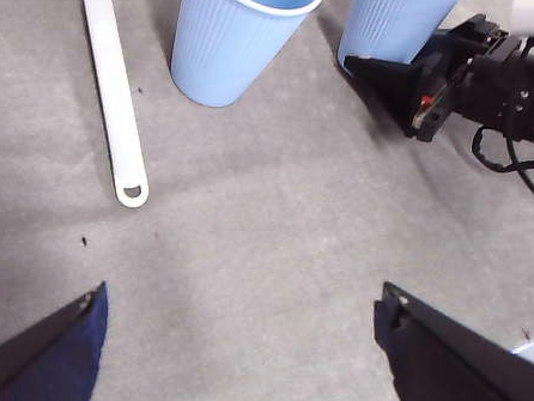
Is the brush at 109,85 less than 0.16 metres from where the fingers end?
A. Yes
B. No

B

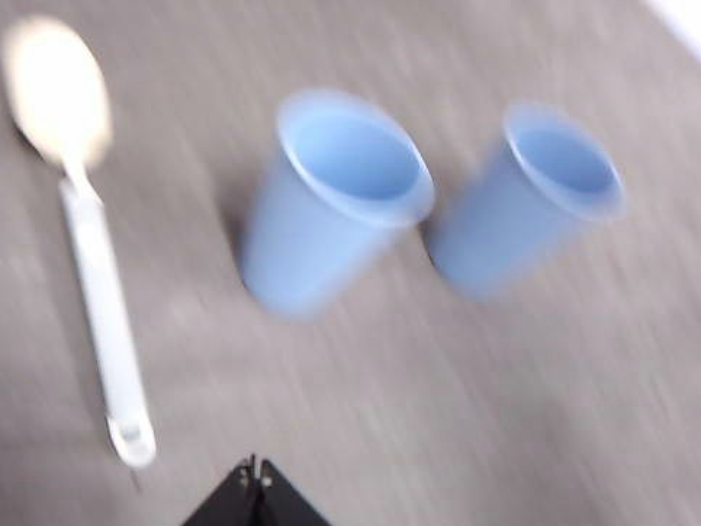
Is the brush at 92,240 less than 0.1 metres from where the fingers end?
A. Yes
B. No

B

